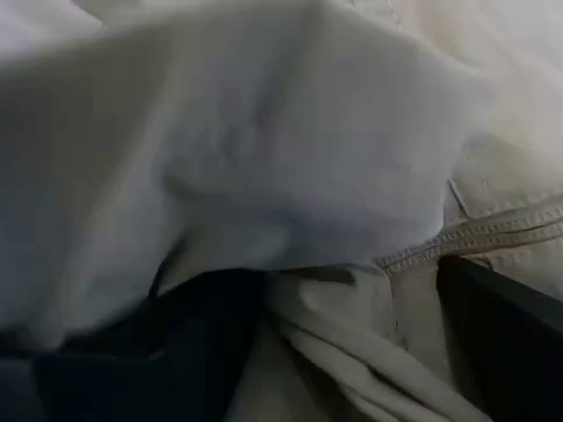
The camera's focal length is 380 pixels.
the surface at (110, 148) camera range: 7.4 centimeters
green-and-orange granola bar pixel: not in view
